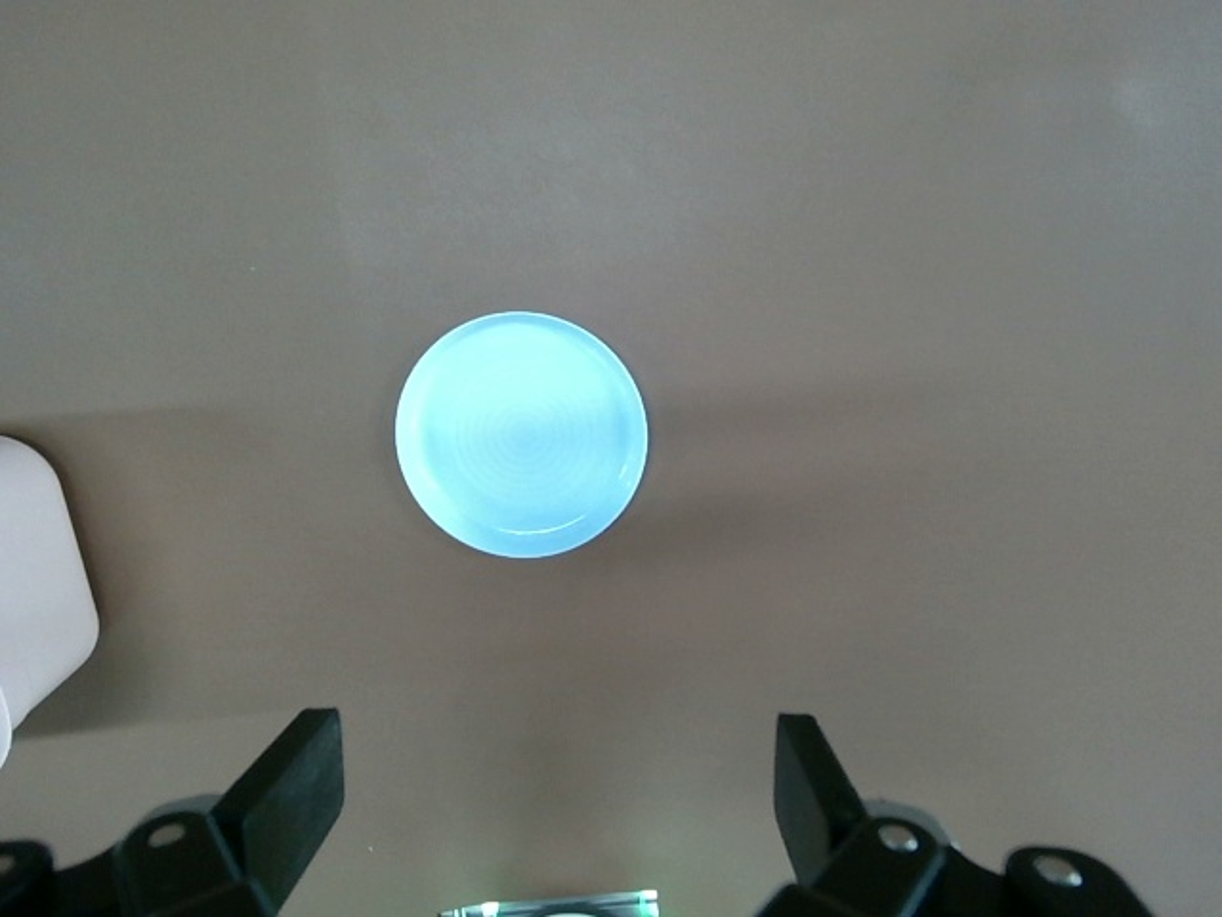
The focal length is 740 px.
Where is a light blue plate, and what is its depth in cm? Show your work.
Location: (522, 434)
Edges: (396, 435), (648, 435)
Size in pixels = 648 − 396 = 252 px
Real size ≈ 18.6 cm
Distance from the camera = focal length × real size ÷ size in pixels = 740 × 18.6 ÷ 252 = 54.6 cm
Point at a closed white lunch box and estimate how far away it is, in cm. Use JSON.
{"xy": [33, 575], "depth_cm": 50.3}
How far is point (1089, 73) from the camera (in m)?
0.507
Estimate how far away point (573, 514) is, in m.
0.571
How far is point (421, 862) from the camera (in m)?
0.650
